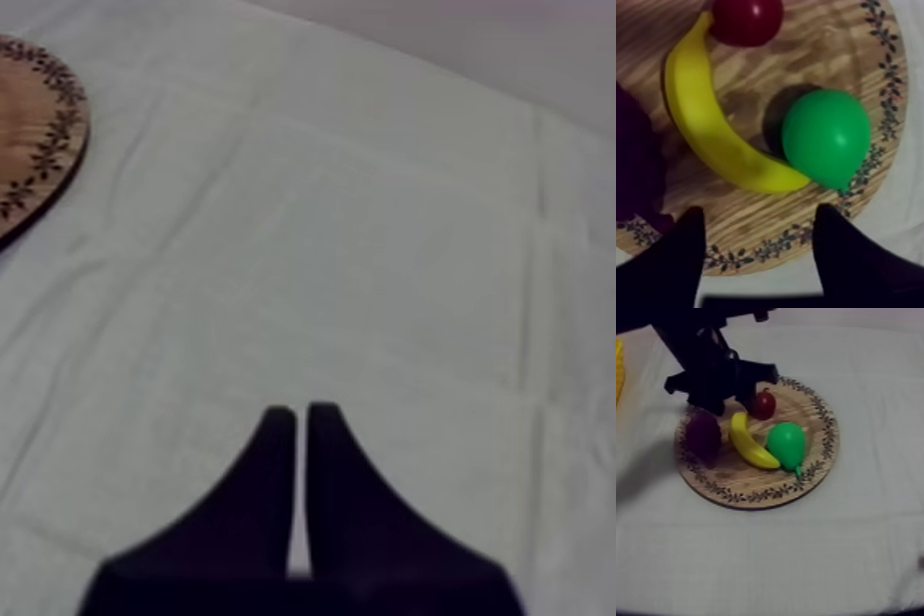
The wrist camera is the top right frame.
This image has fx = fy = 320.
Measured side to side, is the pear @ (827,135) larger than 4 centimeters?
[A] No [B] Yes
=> B
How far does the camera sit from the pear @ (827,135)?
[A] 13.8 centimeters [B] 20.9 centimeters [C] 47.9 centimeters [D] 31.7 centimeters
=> B
